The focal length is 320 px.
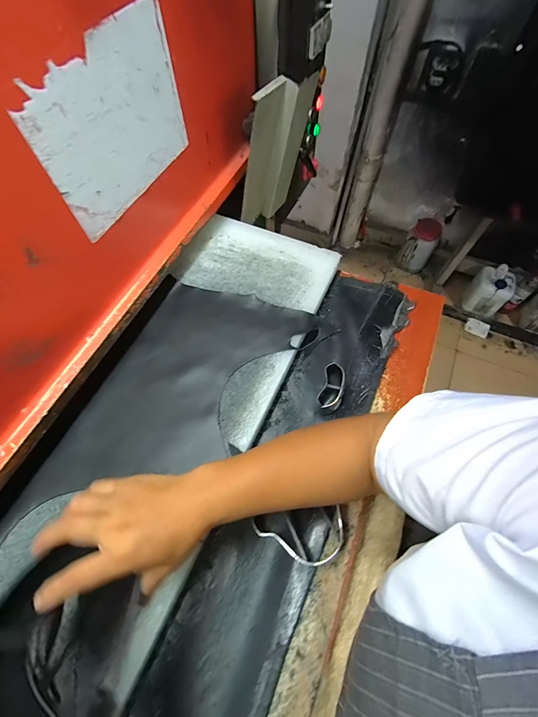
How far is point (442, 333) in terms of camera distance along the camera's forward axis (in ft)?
5.682

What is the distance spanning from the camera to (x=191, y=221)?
59.0 cm

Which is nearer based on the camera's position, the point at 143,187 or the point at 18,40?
the point at 18,40

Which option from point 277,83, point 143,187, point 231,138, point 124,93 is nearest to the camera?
point 124,93

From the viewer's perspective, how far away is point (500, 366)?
1.722m

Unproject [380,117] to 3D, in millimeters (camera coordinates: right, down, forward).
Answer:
(490, -1061, 1402)

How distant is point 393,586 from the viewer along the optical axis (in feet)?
0.754

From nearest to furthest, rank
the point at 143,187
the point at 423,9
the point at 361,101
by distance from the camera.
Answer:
the point at 143,187, the point at 423,9, the point at 361,101

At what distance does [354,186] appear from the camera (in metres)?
1.714

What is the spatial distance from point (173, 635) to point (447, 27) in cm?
185.7

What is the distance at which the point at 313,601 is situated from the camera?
39.2cm

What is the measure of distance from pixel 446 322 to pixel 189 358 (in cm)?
170.9

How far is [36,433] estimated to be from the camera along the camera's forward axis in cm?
41.5

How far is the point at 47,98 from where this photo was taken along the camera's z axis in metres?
0.306

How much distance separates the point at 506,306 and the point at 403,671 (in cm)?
199.2

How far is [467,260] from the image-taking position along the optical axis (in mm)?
1744

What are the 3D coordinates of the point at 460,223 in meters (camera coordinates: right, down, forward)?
(1.036, -0.731, 1.724)

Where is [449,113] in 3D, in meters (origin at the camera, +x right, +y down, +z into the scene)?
(0.759, -1.030, 1.335)

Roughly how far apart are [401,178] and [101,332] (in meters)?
1.795

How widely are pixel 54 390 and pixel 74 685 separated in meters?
0.327

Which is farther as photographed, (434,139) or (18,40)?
(434,139)

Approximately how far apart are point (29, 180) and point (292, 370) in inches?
16.63

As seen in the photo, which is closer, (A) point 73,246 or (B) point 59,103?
(B) point 59,103
